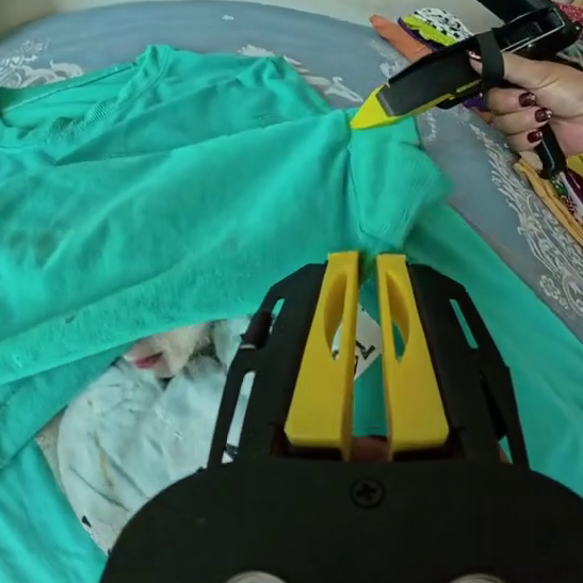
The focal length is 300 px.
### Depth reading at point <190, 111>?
40 cm

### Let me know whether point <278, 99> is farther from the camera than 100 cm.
No

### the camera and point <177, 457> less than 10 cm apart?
No

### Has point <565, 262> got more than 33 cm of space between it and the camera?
Yes

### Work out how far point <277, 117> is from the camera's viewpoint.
44 cm

